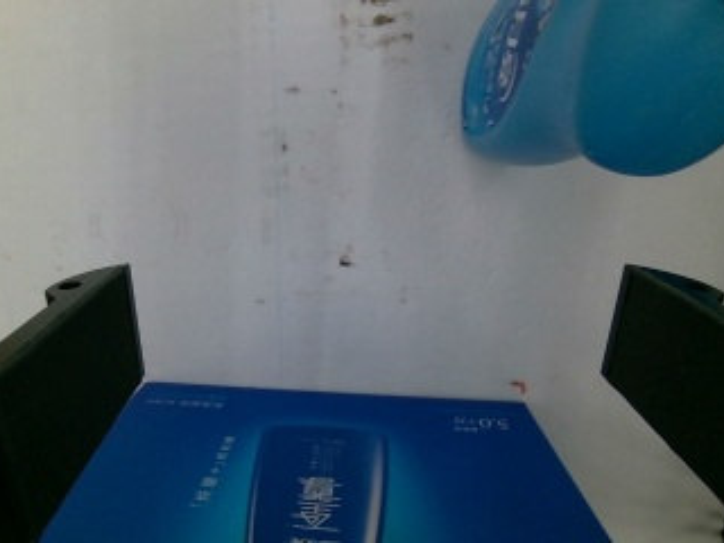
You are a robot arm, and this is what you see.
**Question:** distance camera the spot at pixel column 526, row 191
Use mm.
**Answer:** 288

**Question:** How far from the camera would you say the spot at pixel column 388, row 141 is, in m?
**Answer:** 0.280

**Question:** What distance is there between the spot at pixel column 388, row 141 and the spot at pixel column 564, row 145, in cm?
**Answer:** 12.2

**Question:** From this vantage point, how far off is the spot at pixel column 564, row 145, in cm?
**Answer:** 17.6

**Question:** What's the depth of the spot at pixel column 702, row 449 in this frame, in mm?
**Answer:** 80

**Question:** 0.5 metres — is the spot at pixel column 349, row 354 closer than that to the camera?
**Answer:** Yes.

